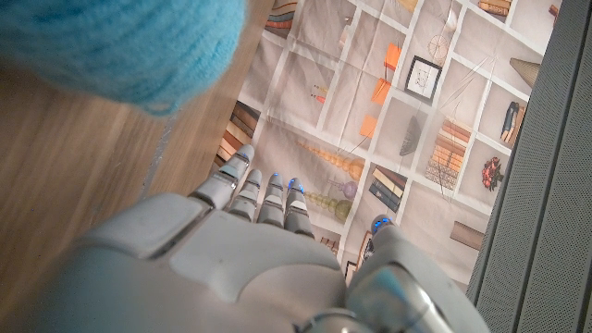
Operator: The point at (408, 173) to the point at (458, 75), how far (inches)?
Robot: about 12.1 in
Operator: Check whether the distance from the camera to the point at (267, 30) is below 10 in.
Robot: no
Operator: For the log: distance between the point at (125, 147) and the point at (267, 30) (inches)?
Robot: about 18.6 in
